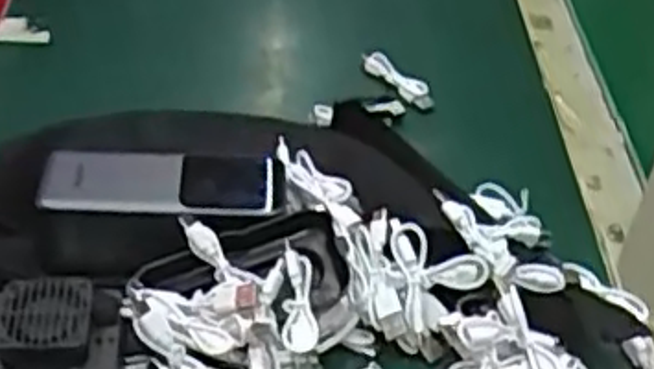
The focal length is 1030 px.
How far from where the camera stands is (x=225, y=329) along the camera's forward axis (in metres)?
0.495

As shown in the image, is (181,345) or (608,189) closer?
(181,345)

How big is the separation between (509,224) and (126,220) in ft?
0.713

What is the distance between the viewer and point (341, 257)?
20.71 inches

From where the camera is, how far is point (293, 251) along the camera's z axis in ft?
1.726

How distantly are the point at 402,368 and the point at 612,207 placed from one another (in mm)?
217

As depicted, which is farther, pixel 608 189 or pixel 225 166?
pixel 608 189

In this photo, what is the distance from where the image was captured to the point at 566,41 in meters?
0.780

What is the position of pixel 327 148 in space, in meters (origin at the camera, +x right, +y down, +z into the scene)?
(0.000, -0.022, 0.635)

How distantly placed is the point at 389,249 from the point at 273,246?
2.41 inches

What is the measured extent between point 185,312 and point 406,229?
0.121 m

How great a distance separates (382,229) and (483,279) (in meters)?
0.061

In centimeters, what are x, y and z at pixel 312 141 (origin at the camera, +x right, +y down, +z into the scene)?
(-0.9, -2.7, 63.8)

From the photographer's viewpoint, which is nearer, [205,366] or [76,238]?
[205,366]

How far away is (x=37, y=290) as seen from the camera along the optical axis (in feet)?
1.569

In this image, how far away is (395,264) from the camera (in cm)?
54.3

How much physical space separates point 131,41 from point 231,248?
35.5 cm

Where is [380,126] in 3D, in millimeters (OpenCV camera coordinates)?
(34, -37, 654)

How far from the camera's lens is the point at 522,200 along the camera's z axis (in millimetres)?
618

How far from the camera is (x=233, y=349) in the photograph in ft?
1.629

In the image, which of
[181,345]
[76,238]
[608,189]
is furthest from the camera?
[608,189]

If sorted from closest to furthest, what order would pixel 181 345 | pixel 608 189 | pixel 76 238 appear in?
1. pixel 181 345
2. pixel 76 238
3. pixel 608 189

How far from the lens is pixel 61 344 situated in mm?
457
